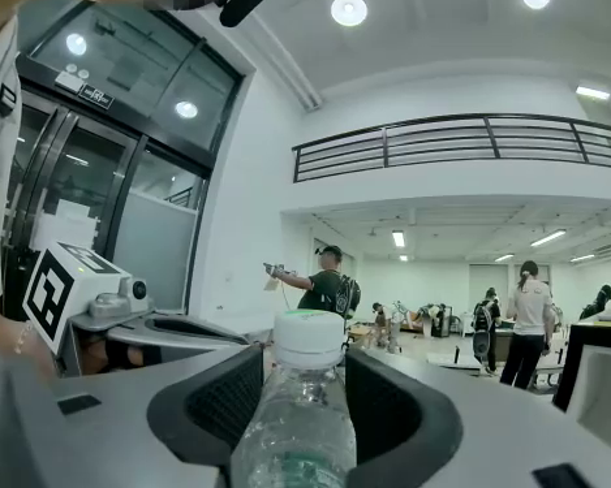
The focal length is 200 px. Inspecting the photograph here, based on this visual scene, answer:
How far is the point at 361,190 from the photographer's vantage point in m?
2.536

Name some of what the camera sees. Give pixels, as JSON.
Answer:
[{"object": "bottle", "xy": [301, 447]}]

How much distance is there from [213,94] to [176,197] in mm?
1700

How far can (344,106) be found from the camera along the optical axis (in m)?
3.263

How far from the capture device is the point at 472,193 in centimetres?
181.0

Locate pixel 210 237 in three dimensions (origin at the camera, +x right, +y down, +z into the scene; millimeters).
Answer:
(-1081, -80, 2123)

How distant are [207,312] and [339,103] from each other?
162.12 inches

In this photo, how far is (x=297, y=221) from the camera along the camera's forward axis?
367.9cm

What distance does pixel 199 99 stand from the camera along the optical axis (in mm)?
2236

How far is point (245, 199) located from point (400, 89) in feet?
10.454

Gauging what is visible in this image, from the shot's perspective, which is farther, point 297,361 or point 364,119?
point 364,119

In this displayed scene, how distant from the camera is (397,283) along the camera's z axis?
583.1cm

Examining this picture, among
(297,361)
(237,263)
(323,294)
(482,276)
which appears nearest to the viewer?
(297,361)

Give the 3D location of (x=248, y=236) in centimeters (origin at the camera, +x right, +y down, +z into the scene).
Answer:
(-78.0, -11.0, 263.3)

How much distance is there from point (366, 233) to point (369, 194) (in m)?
2.400

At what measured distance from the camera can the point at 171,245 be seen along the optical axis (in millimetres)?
2037

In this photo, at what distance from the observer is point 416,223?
324.0 centimetres

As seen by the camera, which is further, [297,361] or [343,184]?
[343,184]
